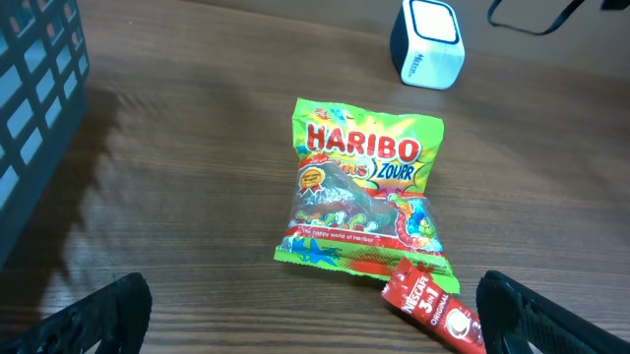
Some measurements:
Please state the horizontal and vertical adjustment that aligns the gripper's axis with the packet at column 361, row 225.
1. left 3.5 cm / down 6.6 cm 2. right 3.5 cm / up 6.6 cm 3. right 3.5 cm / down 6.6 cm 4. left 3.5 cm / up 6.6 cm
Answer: 3
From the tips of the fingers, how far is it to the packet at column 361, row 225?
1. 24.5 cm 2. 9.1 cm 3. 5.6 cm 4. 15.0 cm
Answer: 4
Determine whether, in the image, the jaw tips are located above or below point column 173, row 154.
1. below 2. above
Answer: 1
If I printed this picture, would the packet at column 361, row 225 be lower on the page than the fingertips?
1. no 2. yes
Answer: 1
